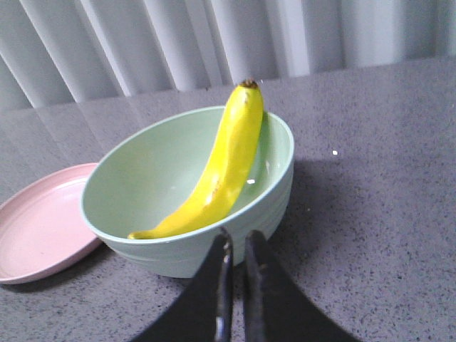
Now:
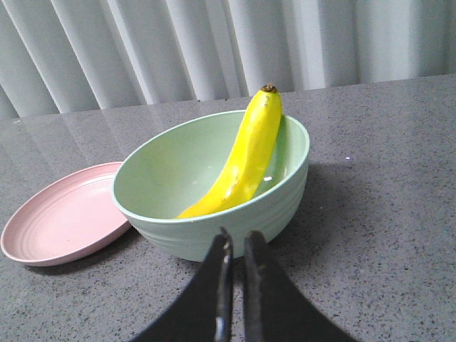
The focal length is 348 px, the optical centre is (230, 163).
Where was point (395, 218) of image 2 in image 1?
[386, 220]
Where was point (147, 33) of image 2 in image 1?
[120, 20]
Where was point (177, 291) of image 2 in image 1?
[159, 308]
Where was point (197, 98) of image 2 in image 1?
[177, 88]
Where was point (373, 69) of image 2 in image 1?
[359, 53]
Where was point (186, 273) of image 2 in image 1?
[167, 287]
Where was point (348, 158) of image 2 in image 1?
[335, 153]
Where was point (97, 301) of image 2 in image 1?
[74, 322]
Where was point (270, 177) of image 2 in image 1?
[253, 180]
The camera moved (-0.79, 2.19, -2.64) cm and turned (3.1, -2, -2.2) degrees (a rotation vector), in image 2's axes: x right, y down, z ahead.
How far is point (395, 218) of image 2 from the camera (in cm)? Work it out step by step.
Match in image 1: (386, 220)
Lens distortion: small
Corrected for the turn = (386, 220) rotated by (-3.1, 2, 2.2) degrees = (400, 247)
Shift in y = 247 − 218 = 29 px
Pixels from centre = 247 − 163 = 84 px
Depth = (focal length × move down − pixels from centre × move ahead) / shift = (348 × 2.19 − 84 × (-2.64)) / 29 = (762.12 − (-221.76)) / 29 = 983.88 / 29 = 33.9 cm
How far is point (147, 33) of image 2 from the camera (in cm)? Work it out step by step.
Match in image 1: (120, 20)
Lens distortion: small
Corrected for the turn = (120, 20) rotated by (-3.1, 2, 2.2) degrees = (140, 39)
Shift in x = 140 − 147 = -7 px, too small to triangulate
Depth ≈ 73.3 cm
